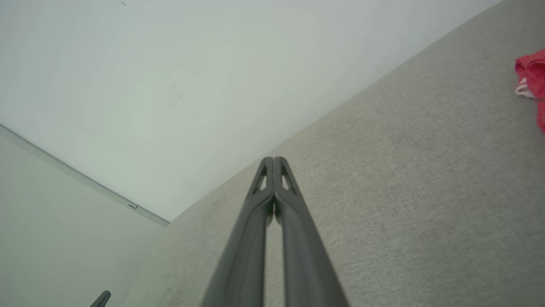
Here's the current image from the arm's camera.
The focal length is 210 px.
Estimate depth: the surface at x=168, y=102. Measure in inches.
25.7 in
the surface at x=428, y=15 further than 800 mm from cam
no
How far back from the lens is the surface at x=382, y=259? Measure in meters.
0.178 m
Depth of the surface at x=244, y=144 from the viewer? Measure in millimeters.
723 mm
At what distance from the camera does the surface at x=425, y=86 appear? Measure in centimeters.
28.1 cm
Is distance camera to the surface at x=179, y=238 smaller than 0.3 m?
no
